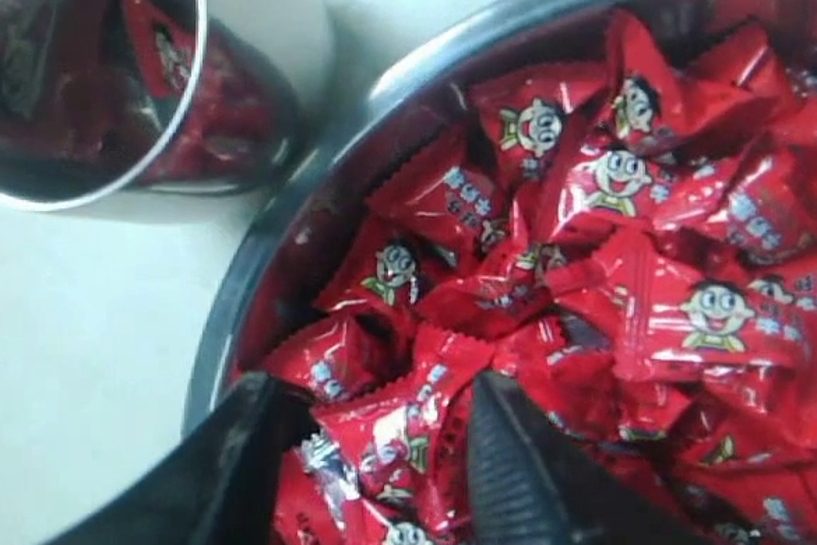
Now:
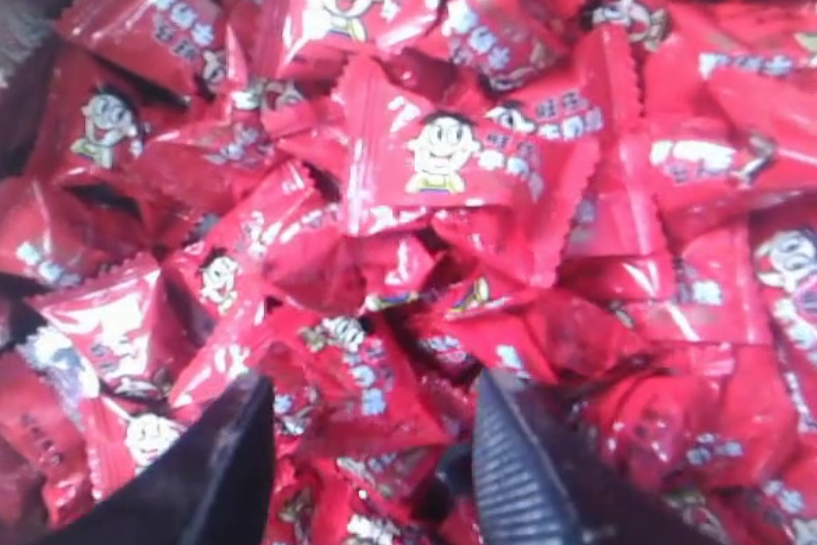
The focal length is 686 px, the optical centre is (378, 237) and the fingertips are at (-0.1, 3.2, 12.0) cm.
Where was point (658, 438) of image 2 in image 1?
out of view
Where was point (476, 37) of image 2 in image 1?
[754, 224]
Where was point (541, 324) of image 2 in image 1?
[816, 483]
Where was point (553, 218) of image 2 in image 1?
out of view
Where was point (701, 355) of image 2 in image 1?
out of view
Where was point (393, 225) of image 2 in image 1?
[664, 375]
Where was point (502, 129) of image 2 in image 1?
[765, 298]
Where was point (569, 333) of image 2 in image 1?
out of view
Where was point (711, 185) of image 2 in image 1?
out of view
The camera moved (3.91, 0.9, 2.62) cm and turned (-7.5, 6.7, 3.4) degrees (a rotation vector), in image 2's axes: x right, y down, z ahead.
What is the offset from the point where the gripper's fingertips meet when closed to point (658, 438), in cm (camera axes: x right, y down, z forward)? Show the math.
In image 1: out of view, so can't triangulate
Depth by eye ≈ 11.8 cm
Right of the camera = (x − centre x) × depth / focal length = (658 − 378) × 11.8 / 686 = 4.8 cm
Down from the camera = (y − centre y) × depth / focal length = (438 − 237) × 11.8 / 686 = 3.5 cm
Offset = (right, down, depth) − fingertips = (4.8, 3.5, 11.8) − (-0.1, 3.2, 12.0) = (4.9, 0.3, -0.2) cm
Between the fingers? maybe
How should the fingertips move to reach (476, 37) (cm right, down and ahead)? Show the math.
In image 1: (754, 224)
Lens distortion: small
Without the rotation = (754, 224) rotated by (7.5, -6.7, -3.4) degrees = (656, 117)
Shift in x = 656 − 476 = 180 px
Pixels from centre = 656 − 378 = 278 px
Depth = (focal length × move right − pixels from centre × move ahead) / shift = (686 × 3.91 − 278 × 2.62) / 180 = (2682.26 − 728.36) / 180 = 1953.9 / 180 = 10.9 cm
Right of the camera = (x − centre x) × depth / focal length = (476 − 378) × 10.9 / 686 = 1.6 cm
Down from the camera = (y − centre y) × depth / focal length = (37 − 237) × 10.9 / 686 = -3.2 cm
Offset = (right, down, depth) − fingertips = (1.6, -3.2, 10.9) − (-0.1, 3.2, 12.0) = (1.7, -6.4, -1.1) cm
Between the fingers? no
